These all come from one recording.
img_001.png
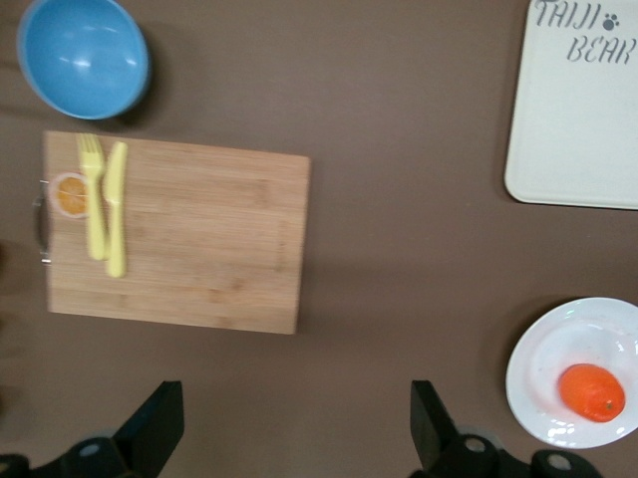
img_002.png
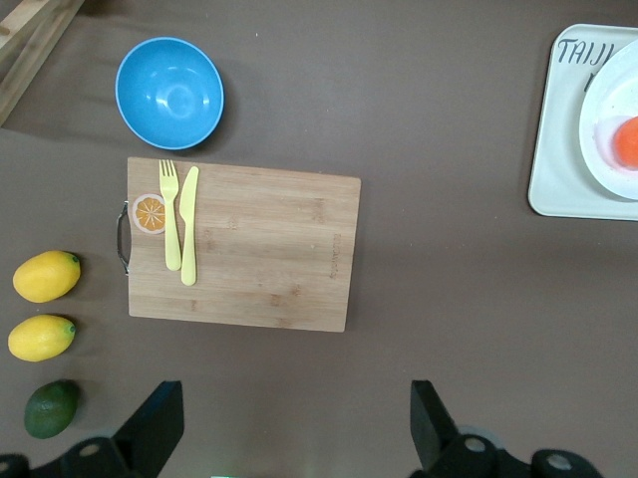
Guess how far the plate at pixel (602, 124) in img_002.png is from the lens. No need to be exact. about 56 cm
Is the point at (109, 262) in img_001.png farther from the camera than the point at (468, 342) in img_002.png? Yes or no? no
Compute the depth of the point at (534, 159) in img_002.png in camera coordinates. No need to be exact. about 57 cm
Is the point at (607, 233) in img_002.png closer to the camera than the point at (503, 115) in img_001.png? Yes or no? no
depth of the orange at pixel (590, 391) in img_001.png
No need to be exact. about 50 cm
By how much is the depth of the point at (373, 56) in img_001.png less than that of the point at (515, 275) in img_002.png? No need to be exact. 13 cm
